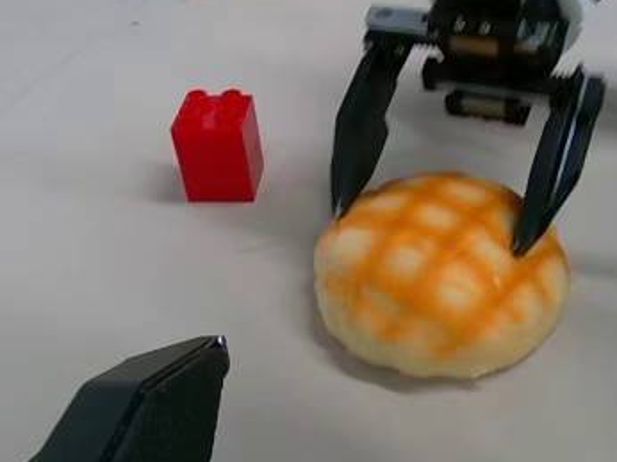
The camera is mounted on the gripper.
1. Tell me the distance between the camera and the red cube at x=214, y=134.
29.0 cm
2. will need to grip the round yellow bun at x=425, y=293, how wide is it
9.0 cm
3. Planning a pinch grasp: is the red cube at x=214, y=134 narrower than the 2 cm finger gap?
no
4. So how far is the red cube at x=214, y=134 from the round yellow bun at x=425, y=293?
12.5 cm
